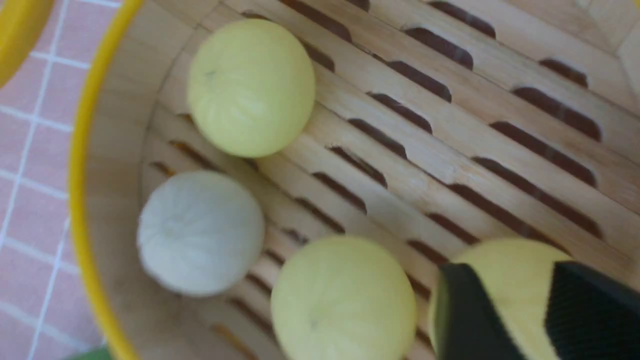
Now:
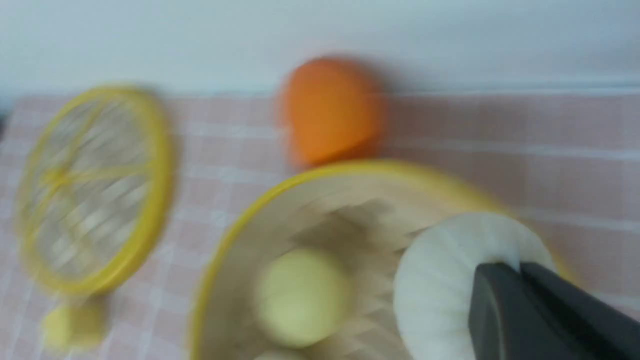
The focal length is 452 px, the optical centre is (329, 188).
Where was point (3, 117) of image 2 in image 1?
out of view
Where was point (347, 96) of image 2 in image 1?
out of view
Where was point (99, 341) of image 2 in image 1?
out of view
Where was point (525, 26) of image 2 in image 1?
out of view
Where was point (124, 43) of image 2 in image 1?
out of view
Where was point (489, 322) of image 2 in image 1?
on the gripper
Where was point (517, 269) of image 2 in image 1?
on the gripper
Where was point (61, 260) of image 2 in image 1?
out of view
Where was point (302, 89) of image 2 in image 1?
out of view
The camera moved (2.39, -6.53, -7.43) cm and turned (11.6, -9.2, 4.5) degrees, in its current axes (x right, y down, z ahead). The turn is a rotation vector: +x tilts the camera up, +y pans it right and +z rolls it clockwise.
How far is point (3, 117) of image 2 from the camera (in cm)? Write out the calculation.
Match in image 1: out of view, so can't triangulate
Estimated depth ≈ 63.6 cm
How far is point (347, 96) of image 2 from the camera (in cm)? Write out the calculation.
Match in image 1: out of view, so can't triangulate
Estimated depth ≈ 28.3 cm
